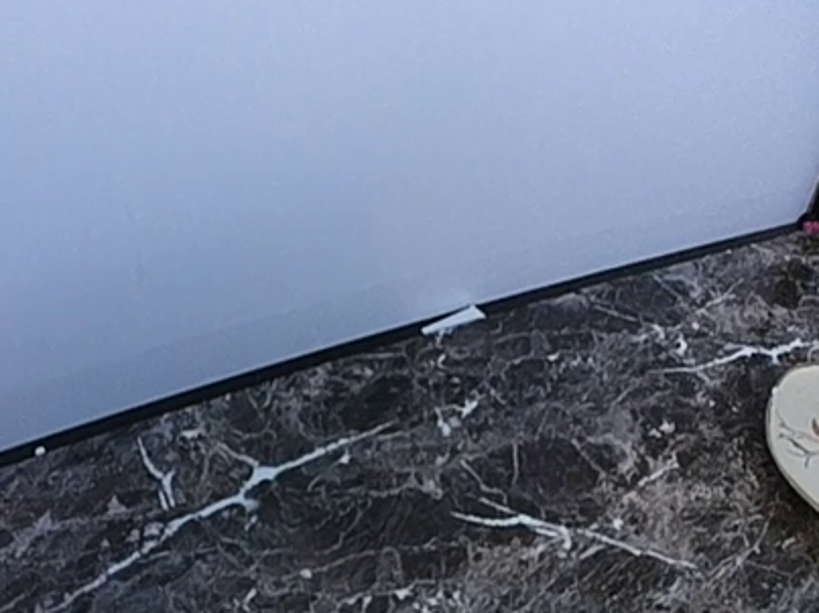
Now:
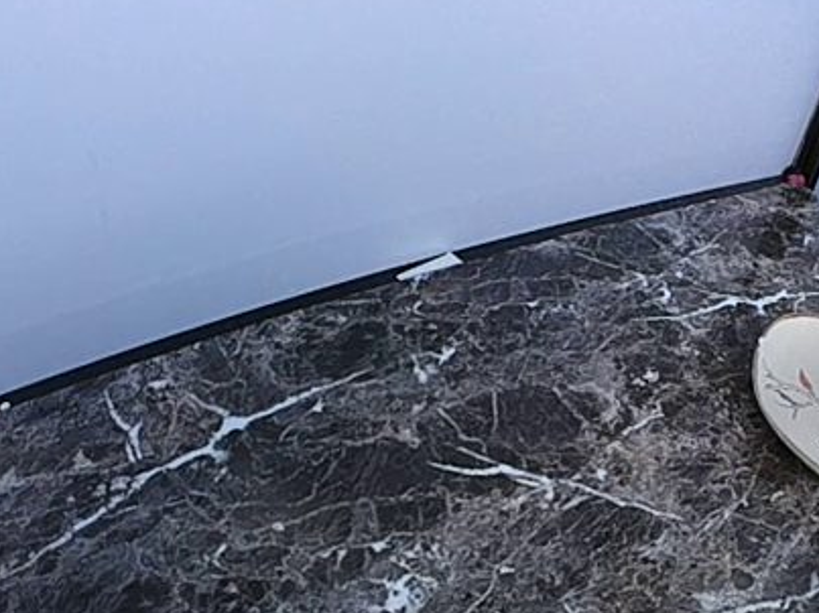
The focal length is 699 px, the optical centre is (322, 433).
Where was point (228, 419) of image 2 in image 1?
[258, 469]
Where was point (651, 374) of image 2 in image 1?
[667, 425]
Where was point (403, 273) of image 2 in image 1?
[427, 326]
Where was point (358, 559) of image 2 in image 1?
[382, 605]
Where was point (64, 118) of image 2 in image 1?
[103, 177]
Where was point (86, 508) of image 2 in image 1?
[120, 552]
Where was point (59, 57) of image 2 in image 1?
[99, 118]
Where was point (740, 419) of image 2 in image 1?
[753, 468]
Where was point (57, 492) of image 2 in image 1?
[92, 536]
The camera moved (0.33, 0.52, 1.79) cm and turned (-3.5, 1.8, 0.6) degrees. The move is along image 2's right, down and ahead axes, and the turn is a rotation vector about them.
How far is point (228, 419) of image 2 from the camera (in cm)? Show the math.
Match in image 1: (258, 469)
Lens distortion: small
Corrected for the turn = (258, 469) rotated by (3.5, -1.8, -0.6) degrees = (236, 427)
Shift in x = 236 - 228 = 8 px, too small to triangulate
Depth ≈ 46.5 cm
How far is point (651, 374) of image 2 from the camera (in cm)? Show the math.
Match in image 1: (667, 425)
Lens distortion: too large to triangulate
Depth ≈ 48.5 cm
